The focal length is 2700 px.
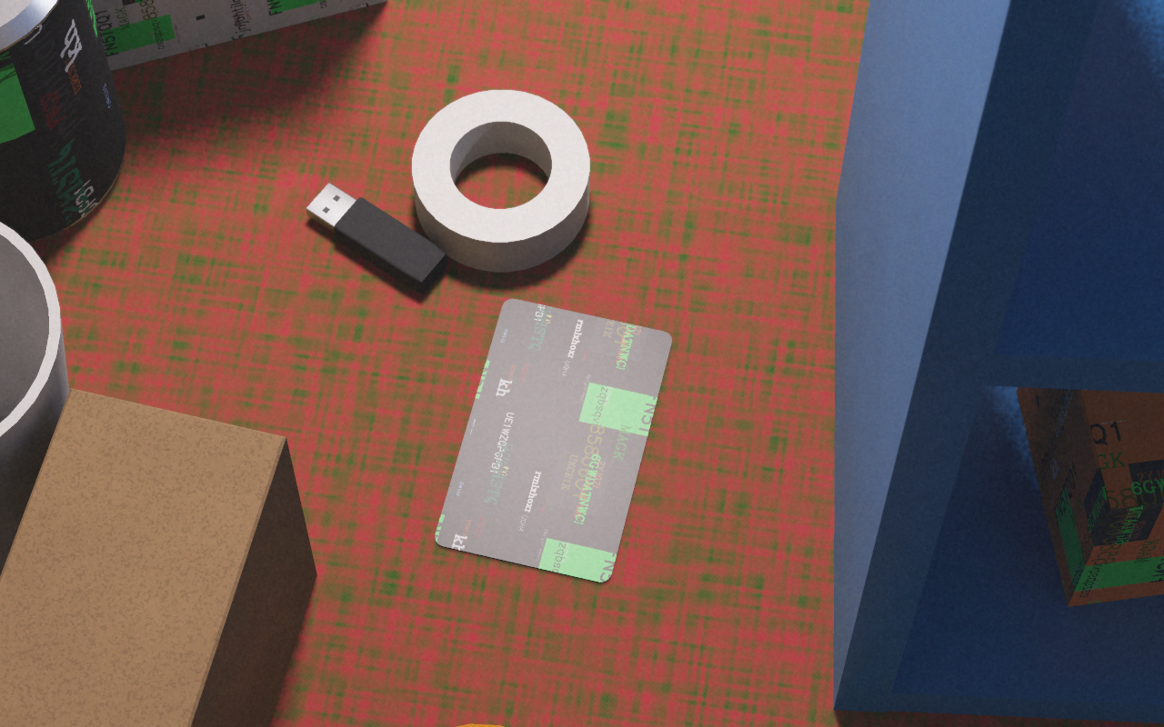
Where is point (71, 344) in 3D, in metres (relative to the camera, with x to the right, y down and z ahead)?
(-0.158, -0.006, 0.832)

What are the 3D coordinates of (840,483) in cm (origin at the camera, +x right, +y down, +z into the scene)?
(7.5, 3.5, 78.7)

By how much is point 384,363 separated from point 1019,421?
0.636 ft

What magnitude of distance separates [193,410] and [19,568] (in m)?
0.136

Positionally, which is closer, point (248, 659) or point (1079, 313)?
point (1079, 313)

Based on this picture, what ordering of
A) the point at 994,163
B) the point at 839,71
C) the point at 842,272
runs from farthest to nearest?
the point at 839,71 > the point at 842,272 > the point at 994,163

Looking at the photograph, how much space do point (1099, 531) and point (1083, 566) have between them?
2.6cm

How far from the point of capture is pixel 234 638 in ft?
2.305

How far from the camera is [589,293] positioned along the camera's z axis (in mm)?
840

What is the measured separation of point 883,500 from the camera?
2.139 feet

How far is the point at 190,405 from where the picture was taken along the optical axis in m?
0.823

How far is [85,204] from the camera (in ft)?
2.765

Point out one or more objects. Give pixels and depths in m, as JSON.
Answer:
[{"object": "plug", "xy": [379, 238], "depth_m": 0.839}]

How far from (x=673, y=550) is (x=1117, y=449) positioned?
14.3cm

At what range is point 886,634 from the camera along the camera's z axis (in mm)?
724

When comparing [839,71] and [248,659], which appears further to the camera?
[839,71]

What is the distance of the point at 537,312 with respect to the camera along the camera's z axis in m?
0.836

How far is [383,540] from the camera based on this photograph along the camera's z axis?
80.2 centimetres
